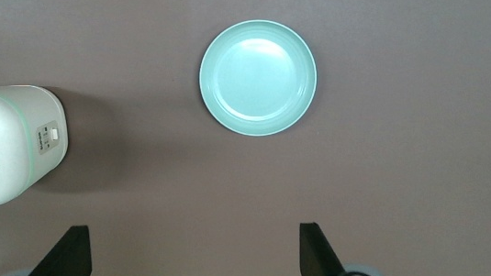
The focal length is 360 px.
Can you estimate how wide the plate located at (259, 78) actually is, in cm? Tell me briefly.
The breadth of the plate located at (259, 78) is about 20.0 cm.
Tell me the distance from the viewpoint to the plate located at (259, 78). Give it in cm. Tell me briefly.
The camera is separated from the plate located at (259, 78) by 61.4 cm.
